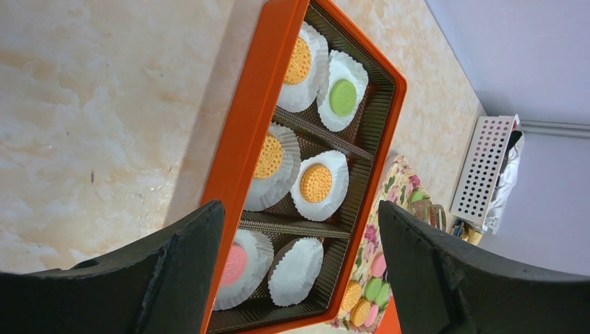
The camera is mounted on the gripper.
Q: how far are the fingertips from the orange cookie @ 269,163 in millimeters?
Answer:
about 164 mm
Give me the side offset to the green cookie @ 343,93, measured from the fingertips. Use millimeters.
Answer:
54 mm right
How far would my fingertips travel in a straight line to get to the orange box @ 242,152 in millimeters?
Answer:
about 120 mm
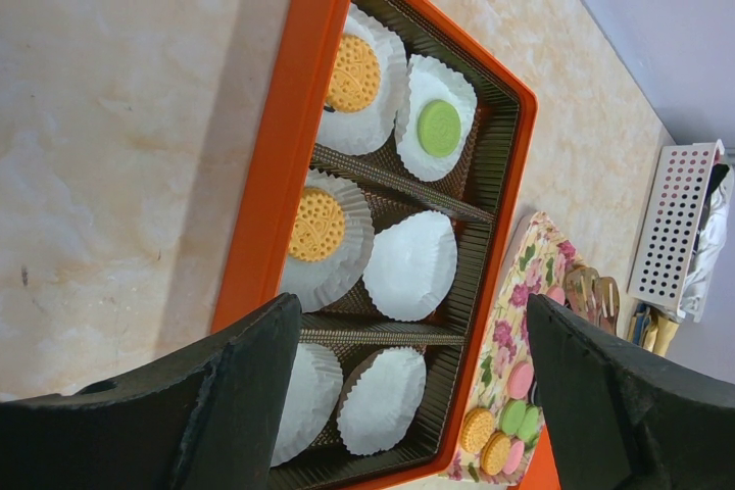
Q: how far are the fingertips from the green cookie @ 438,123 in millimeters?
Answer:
about 239 mm
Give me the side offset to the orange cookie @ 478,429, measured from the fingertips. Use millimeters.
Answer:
71 mm right
